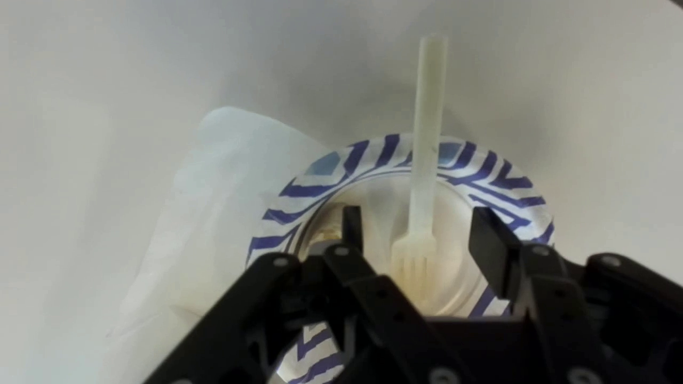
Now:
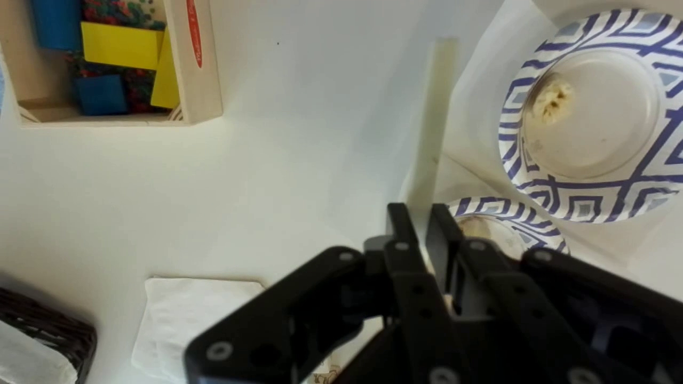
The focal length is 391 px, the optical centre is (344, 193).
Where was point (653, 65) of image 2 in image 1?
[470, 196]
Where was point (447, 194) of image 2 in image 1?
hidden
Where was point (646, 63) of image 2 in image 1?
[463, 194]
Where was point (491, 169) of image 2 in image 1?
hidden
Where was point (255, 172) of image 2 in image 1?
out of view
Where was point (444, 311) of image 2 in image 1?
on the gripper
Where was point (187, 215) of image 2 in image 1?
out of view
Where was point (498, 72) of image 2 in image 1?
[263, 200]
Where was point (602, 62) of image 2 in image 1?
[406, 187]
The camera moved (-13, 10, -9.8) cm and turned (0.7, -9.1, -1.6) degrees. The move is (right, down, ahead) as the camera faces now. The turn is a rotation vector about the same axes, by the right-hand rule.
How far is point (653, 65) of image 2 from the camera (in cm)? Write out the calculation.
In image 1: (470, 196)
Lens distortion: small
With the camera's turn undone = (470, 196) rotated by (-0.7, 9.1, 1.6) degrees = (543, 206)
Disparity in y = 206 - 65 = 141 px
Pixels from centre = 206 - 193 = 13 px
Depth = (focal length * move down - pixels from centre * move ahead) / disparity = (391 * 10 - 13 * (-9.8)) / 141 = (3910 - (-127.4)) / 141 = 4037.4 / 141 = 28.6 cm
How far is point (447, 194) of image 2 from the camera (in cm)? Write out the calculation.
In image 1: hidden, so can't triangulate
Depth ~ 34.0 cm
